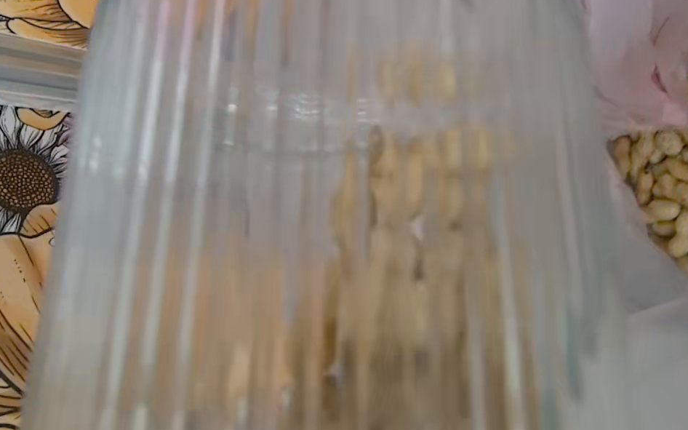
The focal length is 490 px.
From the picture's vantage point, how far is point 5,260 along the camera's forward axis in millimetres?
342

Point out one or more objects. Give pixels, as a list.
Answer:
- clear ribbed jar [328,212]

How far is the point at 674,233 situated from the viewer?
355 mm

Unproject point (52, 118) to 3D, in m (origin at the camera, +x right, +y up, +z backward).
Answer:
(-0.252, 0.079, -0.413)

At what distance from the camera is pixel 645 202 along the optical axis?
1.189 feet

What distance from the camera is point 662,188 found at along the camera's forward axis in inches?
13.87

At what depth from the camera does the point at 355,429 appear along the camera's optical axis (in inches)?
1.81

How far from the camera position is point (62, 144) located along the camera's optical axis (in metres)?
0.409

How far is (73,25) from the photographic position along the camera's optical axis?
0.402 meters

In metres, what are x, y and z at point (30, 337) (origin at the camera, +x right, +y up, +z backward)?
(-0.213, -0.077, -0.332)

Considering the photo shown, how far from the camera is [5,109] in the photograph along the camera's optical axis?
39.0cm
